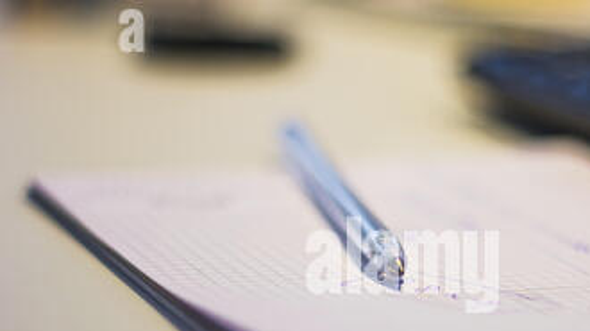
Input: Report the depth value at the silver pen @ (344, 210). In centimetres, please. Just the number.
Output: 45.8
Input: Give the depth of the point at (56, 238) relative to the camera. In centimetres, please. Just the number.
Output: 46.5
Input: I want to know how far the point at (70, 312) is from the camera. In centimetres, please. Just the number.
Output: 40.8
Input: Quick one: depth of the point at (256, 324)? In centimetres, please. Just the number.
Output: 36.7
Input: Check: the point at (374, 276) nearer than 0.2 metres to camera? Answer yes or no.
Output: no
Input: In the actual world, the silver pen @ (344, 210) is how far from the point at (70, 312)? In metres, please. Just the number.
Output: 0.099
